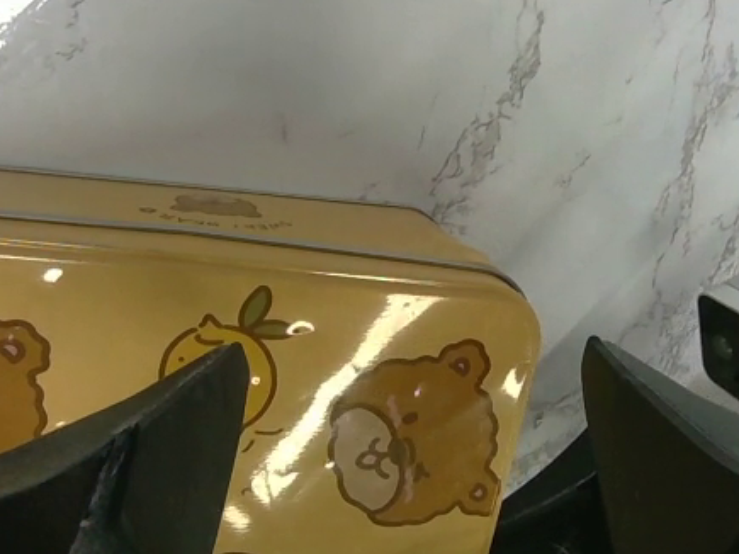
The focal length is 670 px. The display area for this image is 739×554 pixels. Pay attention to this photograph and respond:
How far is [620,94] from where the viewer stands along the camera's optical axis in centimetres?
25.9

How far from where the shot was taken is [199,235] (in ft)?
0.564

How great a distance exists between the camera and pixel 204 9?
20.2cm

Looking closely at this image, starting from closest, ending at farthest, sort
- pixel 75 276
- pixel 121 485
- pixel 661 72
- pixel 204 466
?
pixel 121 485, pixel 204 466, pixel 75 276, pixel 661 72

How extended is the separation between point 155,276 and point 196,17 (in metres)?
0.086

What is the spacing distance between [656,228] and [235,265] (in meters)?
0.204

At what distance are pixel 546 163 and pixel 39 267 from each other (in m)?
0.183

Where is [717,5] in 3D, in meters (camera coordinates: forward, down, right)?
(0.259, -0.110, 0.141)

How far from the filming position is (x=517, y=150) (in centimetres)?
25.4

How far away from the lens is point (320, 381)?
0.590ft

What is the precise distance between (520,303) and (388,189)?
0.080 metres

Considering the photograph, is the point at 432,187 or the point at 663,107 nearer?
the point at 432,187

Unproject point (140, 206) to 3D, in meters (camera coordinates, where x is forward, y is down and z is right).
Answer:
(0.189, -0.020, -0.063)

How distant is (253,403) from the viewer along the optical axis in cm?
17.8

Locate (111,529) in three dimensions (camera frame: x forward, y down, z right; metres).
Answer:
(0.088, 0.033, -0.033)

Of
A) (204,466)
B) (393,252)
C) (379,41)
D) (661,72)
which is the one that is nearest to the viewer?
(204,466)

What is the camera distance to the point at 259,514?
0.621ft

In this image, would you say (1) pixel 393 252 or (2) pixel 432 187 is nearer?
(1) pixel 393 252

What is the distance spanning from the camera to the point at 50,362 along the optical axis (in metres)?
0.165

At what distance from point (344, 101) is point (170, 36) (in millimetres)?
57

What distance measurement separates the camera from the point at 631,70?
0.257 metres

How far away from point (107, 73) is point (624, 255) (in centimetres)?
21.7

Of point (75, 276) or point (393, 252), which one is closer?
point (75, 276)
